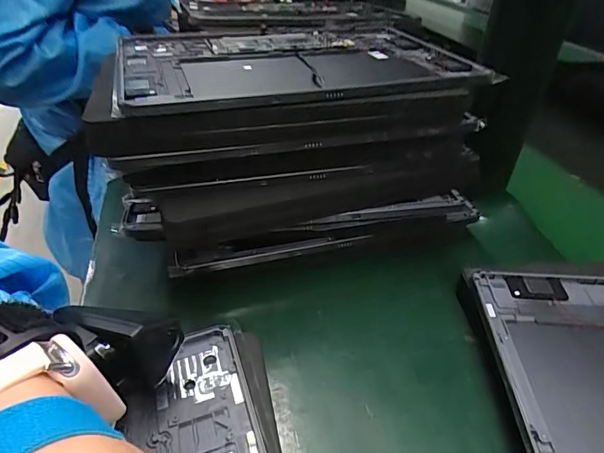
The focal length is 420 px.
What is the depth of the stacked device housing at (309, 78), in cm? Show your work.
Endpoints: (114, 100), (504, 76)
Actual span ≈ 30.8 cm
Apparent span = √((504 - 114)² + (100 - 76)²) = 391 px
Distance = focal length × actual span / apparent span = 420 × 30.8 / 391 = 33.1 cm
